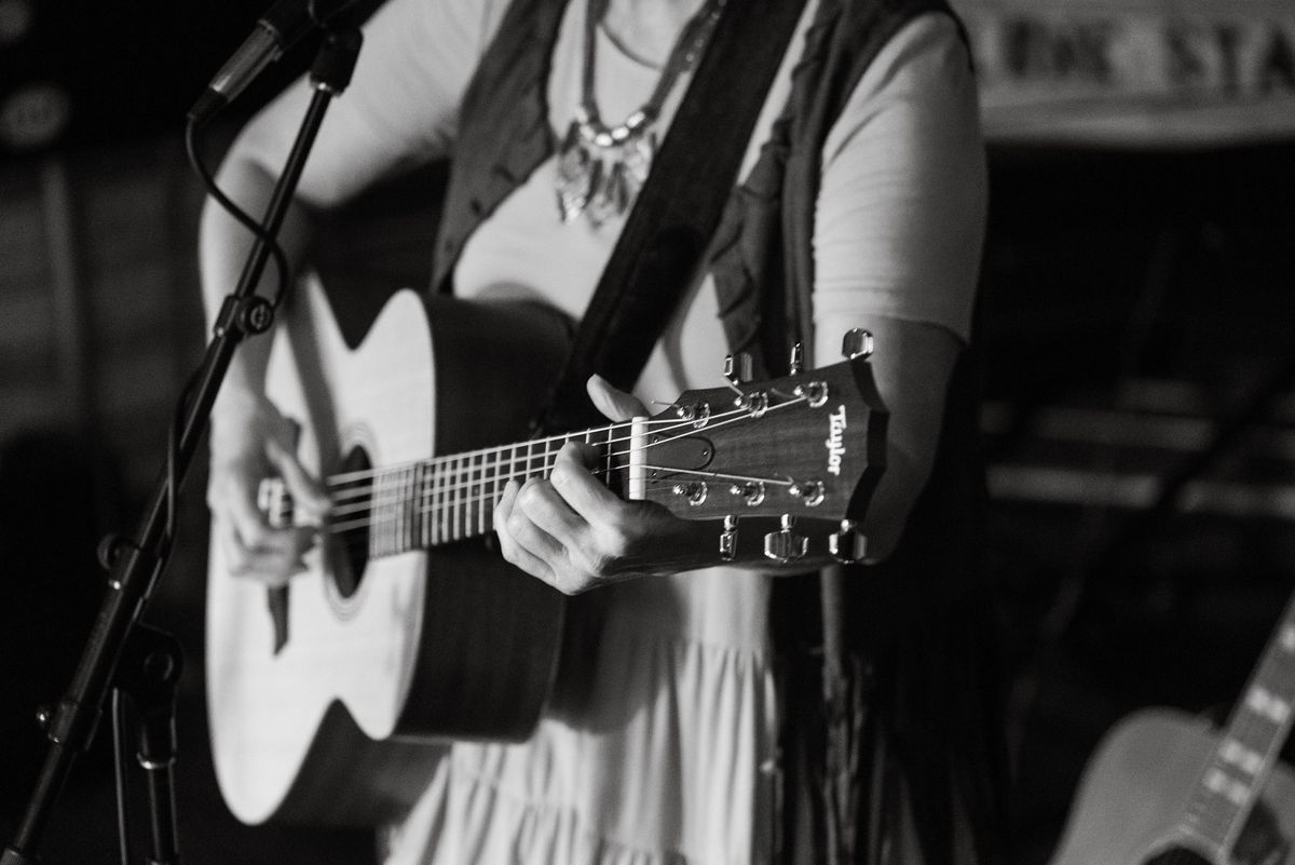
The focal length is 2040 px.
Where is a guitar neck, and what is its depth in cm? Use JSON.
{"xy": [454, 491], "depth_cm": 157.2}
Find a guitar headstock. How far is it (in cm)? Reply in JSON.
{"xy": [772, 454], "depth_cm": 128.0}
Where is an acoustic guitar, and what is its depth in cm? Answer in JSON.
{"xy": [428, 522], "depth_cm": 161.0}
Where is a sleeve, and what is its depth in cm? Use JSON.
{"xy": [904, 188], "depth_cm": 144.8}
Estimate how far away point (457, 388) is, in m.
1.628
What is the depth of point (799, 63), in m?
1.527
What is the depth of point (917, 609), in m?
1.553
